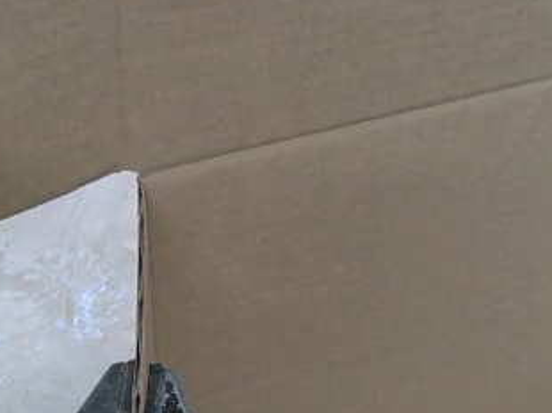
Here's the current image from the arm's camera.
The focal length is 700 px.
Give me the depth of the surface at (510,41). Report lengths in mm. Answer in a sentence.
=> As far as I can tell, the surface at (510,41) is 169 mm from the camera.
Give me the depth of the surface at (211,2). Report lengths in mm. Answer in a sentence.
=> As far as I can tell, the surface at (211,2) is 125 mm from the camera.
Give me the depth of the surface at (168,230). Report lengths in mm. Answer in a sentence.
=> As far as I can tell, the surface at (168,230) is 150 mm from the camera.
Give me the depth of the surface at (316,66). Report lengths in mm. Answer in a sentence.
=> As far as I can tell, the surface at (316,66) is 147 mm from the camera.
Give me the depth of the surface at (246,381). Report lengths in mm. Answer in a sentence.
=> As far as I can tell, the surface at (246,381) is 197 mm from the camera.
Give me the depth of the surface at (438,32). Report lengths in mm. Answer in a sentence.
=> As far as I can tell, the surface at (438,32) is 158 mm from the camera.
